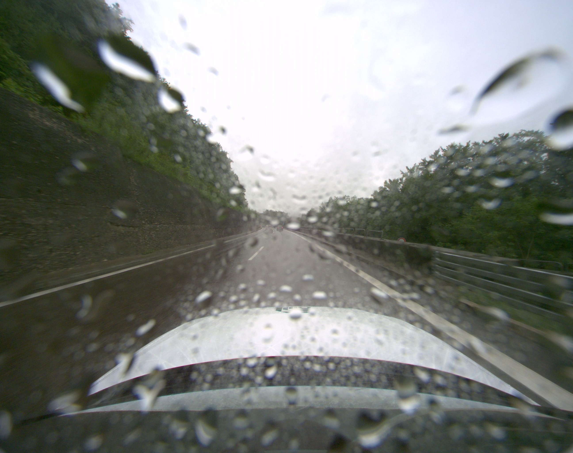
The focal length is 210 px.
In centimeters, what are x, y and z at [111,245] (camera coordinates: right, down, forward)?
(-742, 84, 890)

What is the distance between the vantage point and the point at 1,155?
6090 mm

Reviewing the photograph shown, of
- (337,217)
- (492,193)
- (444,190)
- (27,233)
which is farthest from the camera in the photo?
(337,217)

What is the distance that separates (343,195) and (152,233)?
1986 inches

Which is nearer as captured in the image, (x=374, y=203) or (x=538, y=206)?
(x=538, y=206)

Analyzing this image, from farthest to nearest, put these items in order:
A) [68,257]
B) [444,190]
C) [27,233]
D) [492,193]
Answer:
[444,190] > [492,193] > [68,257] > [27,233]

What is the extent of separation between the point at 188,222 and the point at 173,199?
2.20 meters

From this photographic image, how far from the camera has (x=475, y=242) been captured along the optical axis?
17.9m

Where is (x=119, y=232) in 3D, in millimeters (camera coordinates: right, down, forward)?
(-7605, 317, 9514)

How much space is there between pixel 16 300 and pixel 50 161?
555 centimetres

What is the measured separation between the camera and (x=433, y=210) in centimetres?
2212

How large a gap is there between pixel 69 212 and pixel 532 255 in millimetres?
29747

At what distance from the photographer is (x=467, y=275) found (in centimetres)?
454

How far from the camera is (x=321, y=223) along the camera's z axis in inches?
2370

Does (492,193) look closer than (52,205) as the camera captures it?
No

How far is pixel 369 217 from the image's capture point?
112 feet

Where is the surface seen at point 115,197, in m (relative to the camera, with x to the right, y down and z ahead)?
(-8.10, -1.29, 9.95)

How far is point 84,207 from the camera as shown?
26.7ft

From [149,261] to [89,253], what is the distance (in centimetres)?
236

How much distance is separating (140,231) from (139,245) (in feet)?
2.69

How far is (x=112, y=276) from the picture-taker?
661 cm

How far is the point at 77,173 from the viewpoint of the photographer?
8.29 metres
